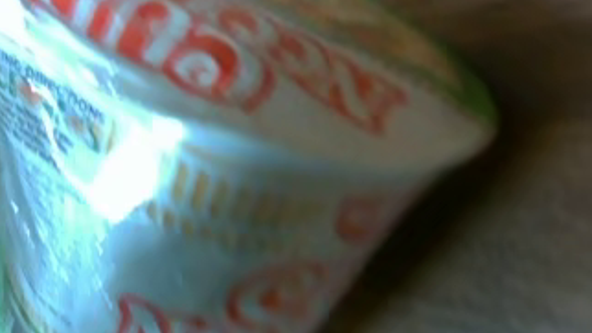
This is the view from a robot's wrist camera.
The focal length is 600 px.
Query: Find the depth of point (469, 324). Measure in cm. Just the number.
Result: 13.1
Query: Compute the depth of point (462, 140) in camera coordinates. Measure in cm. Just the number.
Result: 10.1
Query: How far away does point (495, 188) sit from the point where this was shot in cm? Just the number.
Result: 12.9
